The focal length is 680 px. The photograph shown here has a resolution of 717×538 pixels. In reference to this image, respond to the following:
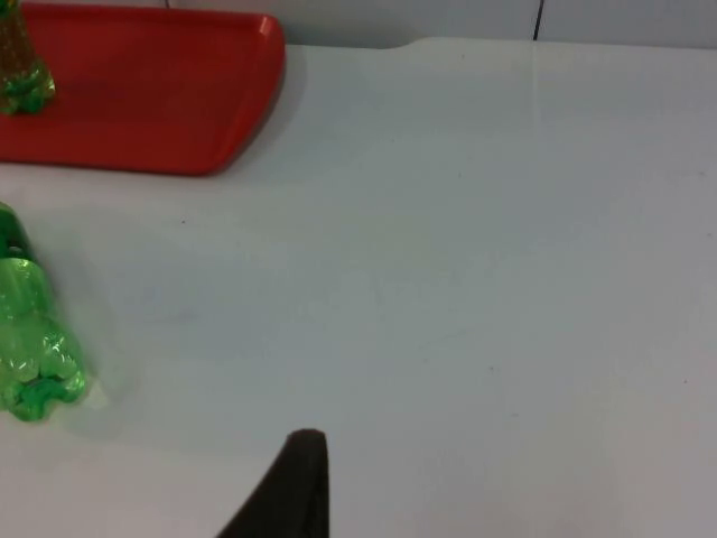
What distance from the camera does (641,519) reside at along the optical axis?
39.5cm

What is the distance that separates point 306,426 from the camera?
0.438 m

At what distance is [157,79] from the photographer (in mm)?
687

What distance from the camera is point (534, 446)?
0.425 m

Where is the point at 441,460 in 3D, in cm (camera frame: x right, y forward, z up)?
(5.2, 42.1, -10.6)

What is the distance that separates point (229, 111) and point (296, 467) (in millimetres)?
597

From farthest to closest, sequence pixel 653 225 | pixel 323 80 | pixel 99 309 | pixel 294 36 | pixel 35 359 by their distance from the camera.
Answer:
pixel 294 36, pixel 323 80, pixel 653 225, pixel 99 309, pixel 35 359

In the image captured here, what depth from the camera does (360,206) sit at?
0.569m

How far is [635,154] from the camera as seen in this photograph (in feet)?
1.986

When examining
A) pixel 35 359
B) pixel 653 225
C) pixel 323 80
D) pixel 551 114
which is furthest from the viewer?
pixel 323 80

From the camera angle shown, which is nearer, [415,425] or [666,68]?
[415,425]

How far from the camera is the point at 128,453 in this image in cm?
42.9

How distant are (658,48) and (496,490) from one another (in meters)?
0.530

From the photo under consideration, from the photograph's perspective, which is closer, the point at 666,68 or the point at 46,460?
the point at 46,460

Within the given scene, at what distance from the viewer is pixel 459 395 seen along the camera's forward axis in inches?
17.74

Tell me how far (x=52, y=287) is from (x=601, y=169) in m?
0.457

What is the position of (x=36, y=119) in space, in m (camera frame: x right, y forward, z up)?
(-0.301, 0.648, 0.159)

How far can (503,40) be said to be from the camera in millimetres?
729

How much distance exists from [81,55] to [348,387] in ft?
1.613

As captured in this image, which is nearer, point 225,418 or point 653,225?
point 225,418

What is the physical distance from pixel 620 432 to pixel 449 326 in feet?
0.424

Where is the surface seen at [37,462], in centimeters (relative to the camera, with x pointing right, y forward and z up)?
(-19.8, 42.7, -10.8)

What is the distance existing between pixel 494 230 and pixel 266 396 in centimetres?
22.8
